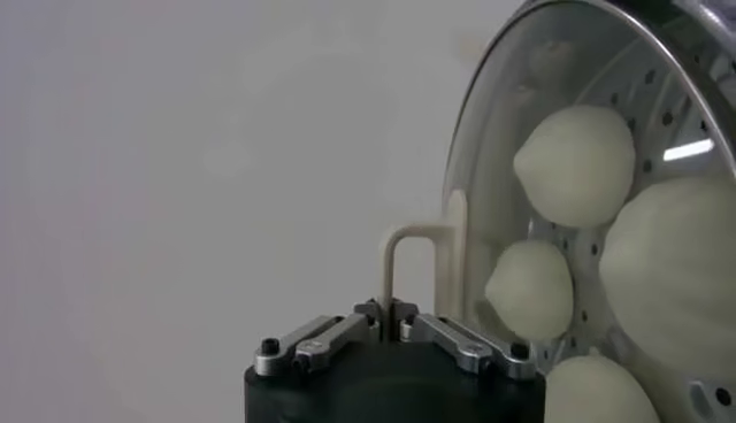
Of the spot at <620, 207> and the spot at <253, 258>, the more distant from the viewpoint is the spot at <253, 258>.
Relative to the camera, the spot at <429, 25> sits at a depth of 50.3 cm.
The camera sees the spot at <86, 351> at a depth of 45.6 cm.
